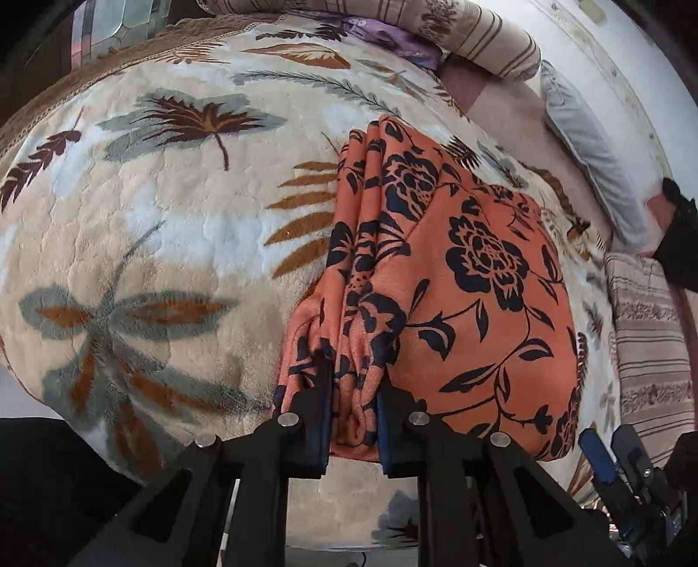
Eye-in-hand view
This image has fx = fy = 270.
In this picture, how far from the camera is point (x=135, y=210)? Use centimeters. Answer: 11.2
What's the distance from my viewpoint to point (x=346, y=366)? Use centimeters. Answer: 10.5
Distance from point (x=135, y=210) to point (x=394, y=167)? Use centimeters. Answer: 15.6
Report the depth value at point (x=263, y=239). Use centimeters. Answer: 14.0
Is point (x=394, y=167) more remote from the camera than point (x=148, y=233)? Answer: Yes.
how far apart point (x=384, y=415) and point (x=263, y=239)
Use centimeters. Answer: 10.9
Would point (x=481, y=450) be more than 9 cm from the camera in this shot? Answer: No.
